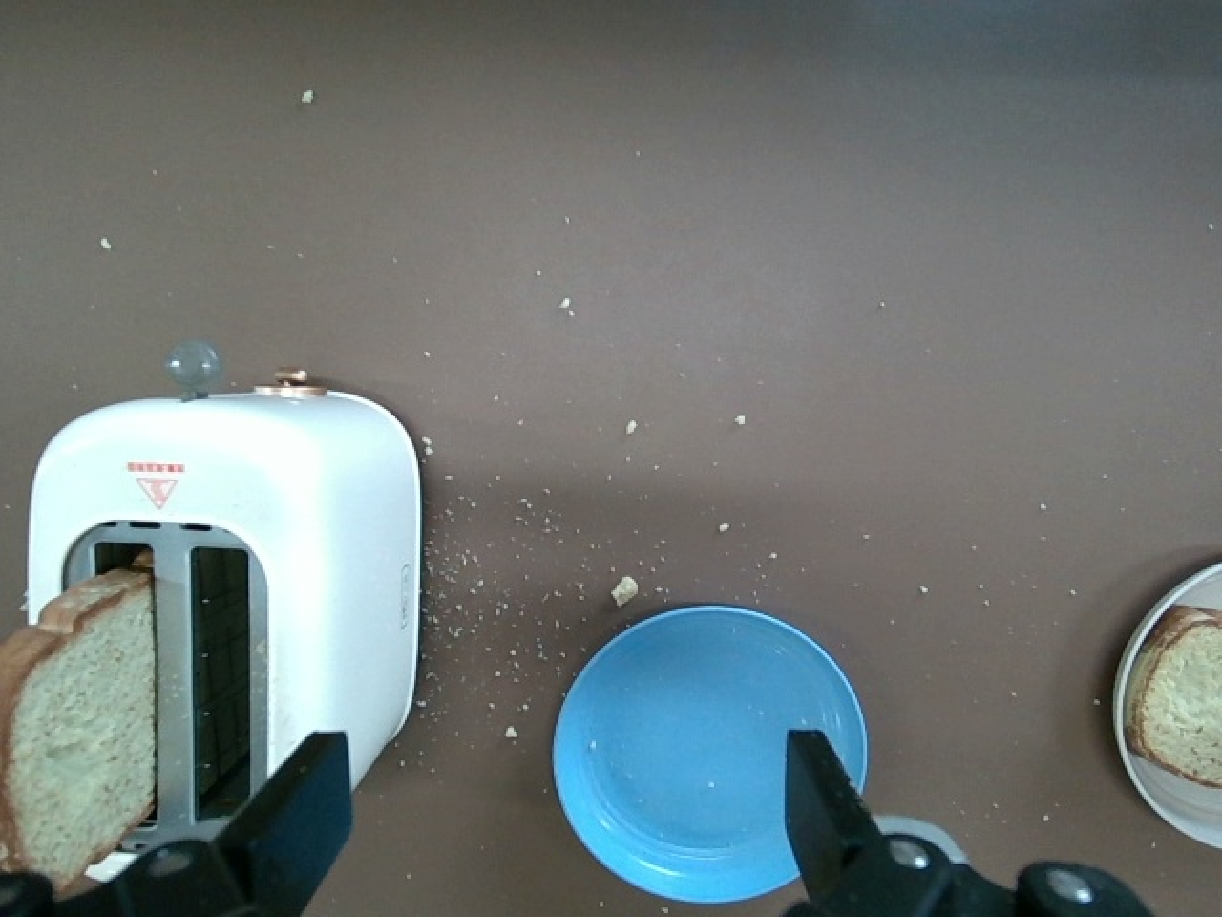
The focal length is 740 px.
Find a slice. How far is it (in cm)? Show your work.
Pixel: (79, 673)
Opposite edges: (78, 585), (78, 877)
Apparent size = 877 - 585 = 292 px
Actual size ≈ 11.0 cm
Depth = focal length · actual size / apparent size = 740 · 11.0 / 292 = 27.9 cm
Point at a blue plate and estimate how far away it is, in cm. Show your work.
Pixel: (680, 711)
Opposite edges: (616, 871), (795, 630)
Apparent size = √((795 - 616)² + (871 - 630)²) = 300 px
Actual size ≈ 19.5 cm
Depth = focal length · actual size / apparent size = 740 · 19.5 / 300 = 48.1 cm
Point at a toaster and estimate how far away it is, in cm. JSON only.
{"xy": [270, 497], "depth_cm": 30.9}
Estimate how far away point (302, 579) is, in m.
0.315
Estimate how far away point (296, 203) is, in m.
0.449
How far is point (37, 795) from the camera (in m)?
0.258
